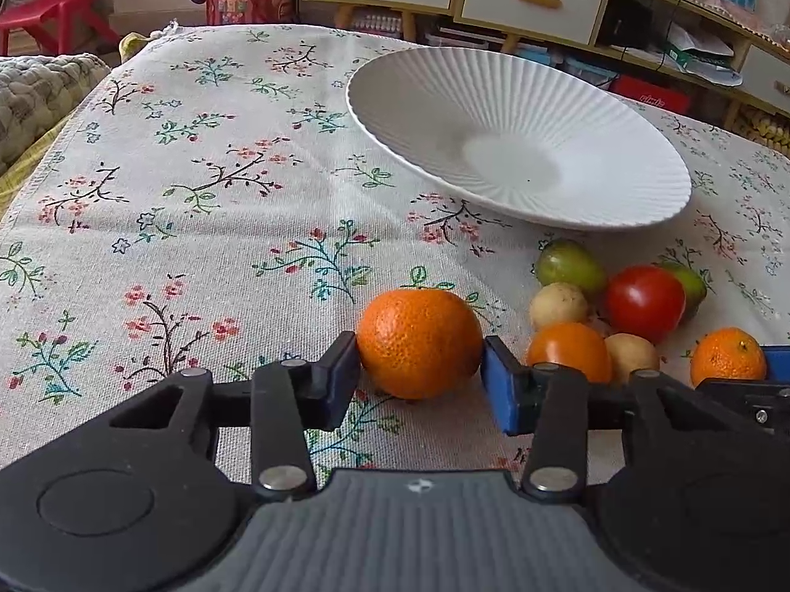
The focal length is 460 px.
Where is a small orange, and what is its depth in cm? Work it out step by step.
Location: (418, 338)
Endpoints: (358, 345), (482, 343)
Span in the image = sqrt((482 - 358)^2 + (345 - 343)^2) = 124 px
Real span ≈ 3.8 cm
Distance = focal length * real span / span in the image = 460 * 3.8 / 124 = 14.1 cm
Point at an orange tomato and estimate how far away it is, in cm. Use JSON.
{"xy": [565, 344], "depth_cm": 15.7}
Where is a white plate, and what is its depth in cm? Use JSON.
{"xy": [517, 135], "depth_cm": 30.9}
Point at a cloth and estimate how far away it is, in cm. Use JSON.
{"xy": [212, 216], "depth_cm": 20.1}
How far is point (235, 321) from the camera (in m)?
0.166
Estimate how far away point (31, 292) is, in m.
0.146
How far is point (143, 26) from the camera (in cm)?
124.2
